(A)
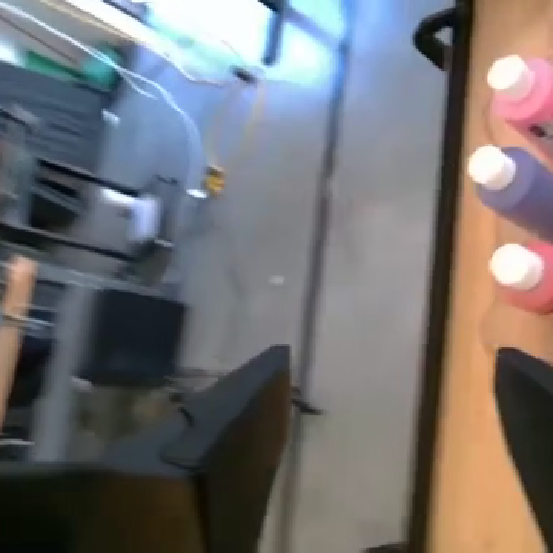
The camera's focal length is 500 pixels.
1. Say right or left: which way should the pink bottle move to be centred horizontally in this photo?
left
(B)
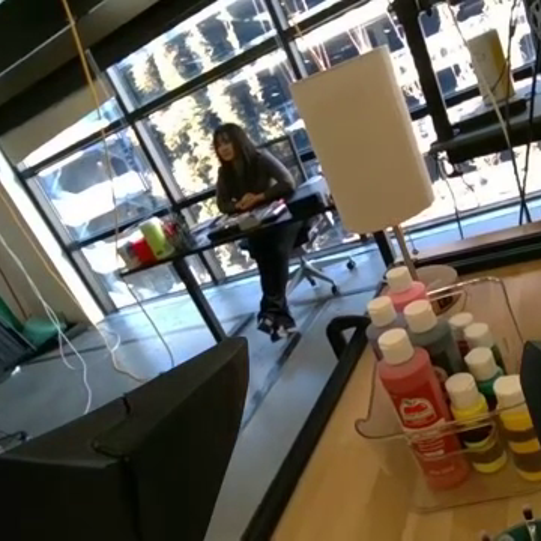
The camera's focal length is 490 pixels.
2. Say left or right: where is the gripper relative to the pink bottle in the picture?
left
